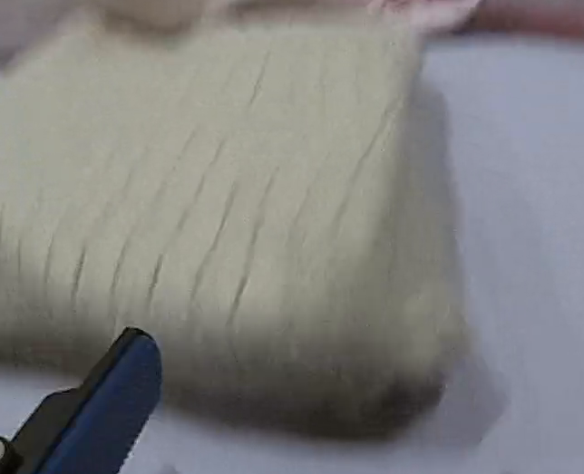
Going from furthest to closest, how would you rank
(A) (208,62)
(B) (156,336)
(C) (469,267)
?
(A) (208,62)
(C) (469,267)
(B) (156,336)

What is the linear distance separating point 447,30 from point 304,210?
22.4cm

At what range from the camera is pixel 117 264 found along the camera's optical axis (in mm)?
183

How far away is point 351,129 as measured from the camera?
20.9cm

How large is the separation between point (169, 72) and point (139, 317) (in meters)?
0.15

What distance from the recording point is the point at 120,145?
0.758 feet

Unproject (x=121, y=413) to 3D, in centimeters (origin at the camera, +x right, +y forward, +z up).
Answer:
(-3.4, 10.2, -3.4)

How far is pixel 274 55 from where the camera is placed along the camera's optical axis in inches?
10.62

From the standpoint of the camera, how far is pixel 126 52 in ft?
1.03

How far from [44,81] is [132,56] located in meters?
0.06

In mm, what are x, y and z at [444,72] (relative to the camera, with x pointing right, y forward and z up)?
(91, 318, 99)

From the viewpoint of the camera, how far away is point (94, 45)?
334 millimetres

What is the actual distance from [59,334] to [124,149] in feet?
0.27

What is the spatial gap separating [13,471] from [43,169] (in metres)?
0.18

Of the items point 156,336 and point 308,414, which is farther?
point 308,414

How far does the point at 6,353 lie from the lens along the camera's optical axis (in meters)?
0.23

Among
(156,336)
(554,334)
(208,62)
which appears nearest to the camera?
(156,336)

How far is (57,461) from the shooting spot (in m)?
0.08

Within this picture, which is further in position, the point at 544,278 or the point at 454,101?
the point at 454,101

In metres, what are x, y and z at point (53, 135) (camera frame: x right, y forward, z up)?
(-0.115, 0.247, 0.045)

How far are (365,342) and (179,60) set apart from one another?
0.645 ft

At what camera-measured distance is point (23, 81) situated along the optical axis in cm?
30.2

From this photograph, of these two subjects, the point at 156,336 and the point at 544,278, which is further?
the point at 544,278
